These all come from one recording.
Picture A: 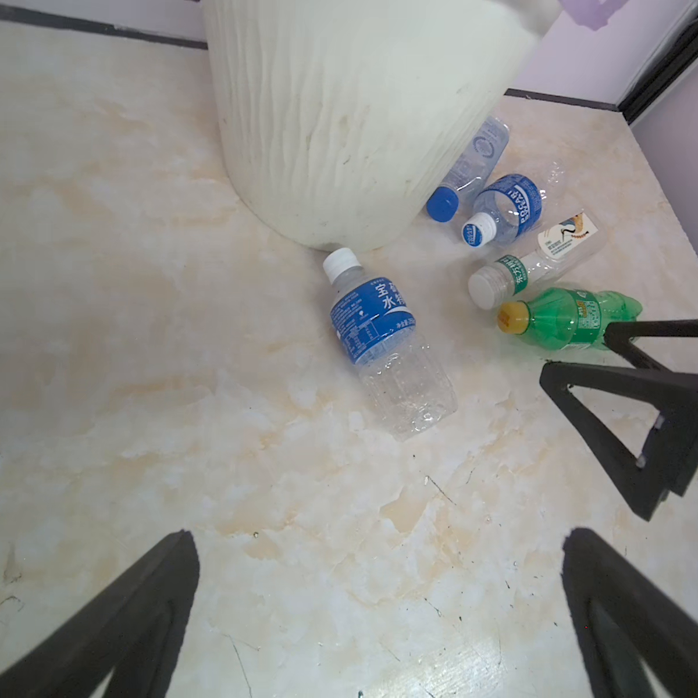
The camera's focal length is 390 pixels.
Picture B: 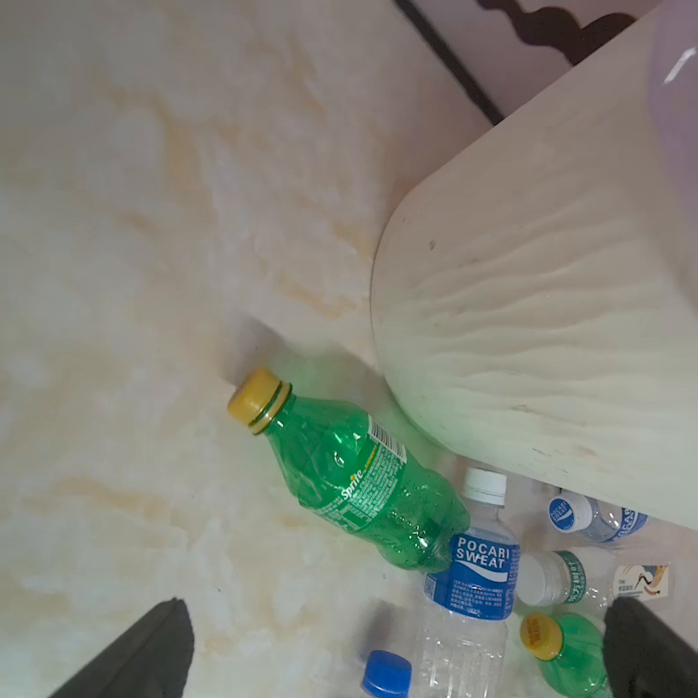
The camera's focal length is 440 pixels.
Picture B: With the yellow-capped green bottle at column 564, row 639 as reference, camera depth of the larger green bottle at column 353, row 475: closer.
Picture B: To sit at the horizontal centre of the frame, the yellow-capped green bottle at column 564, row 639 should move left.
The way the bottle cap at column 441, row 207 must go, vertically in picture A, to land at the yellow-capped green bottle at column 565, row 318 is down.
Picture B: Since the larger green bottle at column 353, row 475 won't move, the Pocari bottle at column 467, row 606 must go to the left in the image to meet it.
